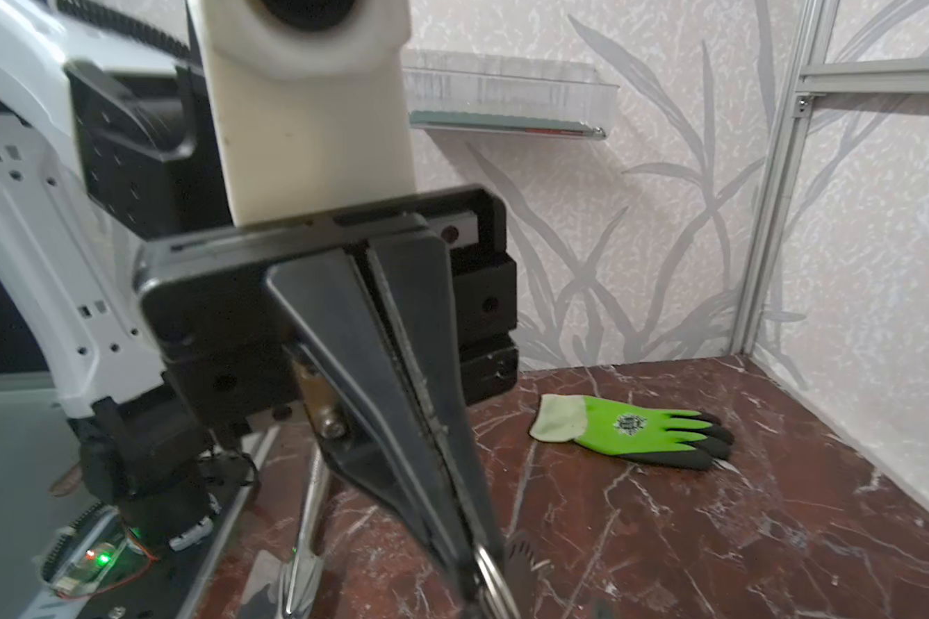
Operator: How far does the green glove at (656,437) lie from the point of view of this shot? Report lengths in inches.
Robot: Looks like 22.2 inches.
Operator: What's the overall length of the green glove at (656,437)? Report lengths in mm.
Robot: 236 millimeters.
